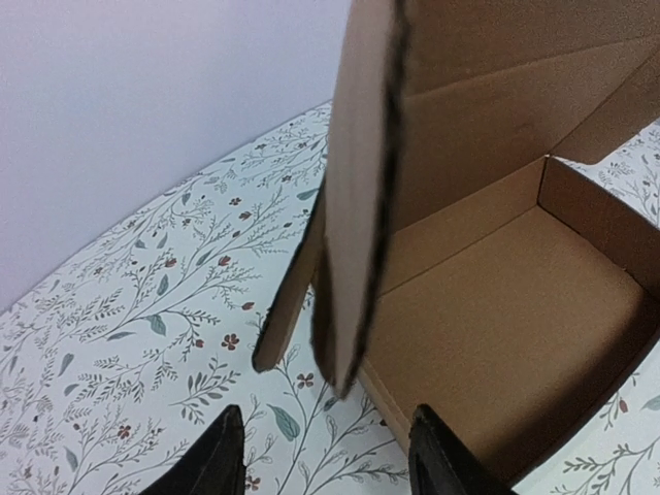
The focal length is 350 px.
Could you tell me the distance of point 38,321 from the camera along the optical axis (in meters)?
0.36

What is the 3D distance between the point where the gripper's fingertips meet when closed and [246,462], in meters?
0.17

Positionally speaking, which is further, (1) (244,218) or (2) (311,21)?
(2) (311,21)

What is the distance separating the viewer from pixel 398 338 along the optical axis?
250 mm

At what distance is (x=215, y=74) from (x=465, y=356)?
19.88 inches

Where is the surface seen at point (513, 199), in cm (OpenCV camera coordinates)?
(16.9, -3.9, 28.8)

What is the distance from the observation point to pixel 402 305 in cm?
26.7

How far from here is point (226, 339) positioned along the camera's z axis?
11.50 inches

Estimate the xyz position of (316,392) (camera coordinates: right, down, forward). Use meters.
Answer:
(-0.008, 0.110, 0.242)

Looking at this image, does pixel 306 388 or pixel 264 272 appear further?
pixel 264 272

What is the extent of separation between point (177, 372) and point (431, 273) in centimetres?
23.4

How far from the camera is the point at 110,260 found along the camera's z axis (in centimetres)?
41.7

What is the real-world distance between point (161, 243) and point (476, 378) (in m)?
0.38

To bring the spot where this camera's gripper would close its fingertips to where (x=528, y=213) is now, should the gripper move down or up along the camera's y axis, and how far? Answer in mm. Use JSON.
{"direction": "up", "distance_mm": 80}

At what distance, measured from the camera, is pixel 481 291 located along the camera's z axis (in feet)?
0.86

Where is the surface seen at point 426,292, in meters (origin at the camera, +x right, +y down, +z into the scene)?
(0.080, 0.040, 0.272)

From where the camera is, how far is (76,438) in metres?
0.23

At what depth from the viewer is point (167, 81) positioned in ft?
1.45

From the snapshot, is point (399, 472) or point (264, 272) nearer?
point (399, 472)

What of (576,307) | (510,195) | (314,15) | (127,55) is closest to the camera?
(576,307)

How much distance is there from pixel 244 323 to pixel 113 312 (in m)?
0.17

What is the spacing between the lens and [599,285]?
240 millimetres

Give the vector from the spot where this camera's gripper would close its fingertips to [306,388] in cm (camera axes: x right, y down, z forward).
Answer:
(-1.5, 5.6, 15.4)

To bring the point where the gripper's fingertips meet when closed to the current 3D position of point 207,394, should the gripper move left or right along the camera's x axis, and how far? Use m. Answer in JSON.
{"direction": "left", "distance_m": 0.096}

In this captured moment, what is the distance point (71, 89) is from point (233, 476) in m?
0.50

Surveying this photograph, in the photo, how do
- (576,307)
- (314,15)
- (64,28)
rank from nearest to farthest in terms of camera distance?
(576,307)
(64,28)
(314,15)

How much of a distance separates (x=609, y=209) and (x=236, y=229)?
0.39 metres
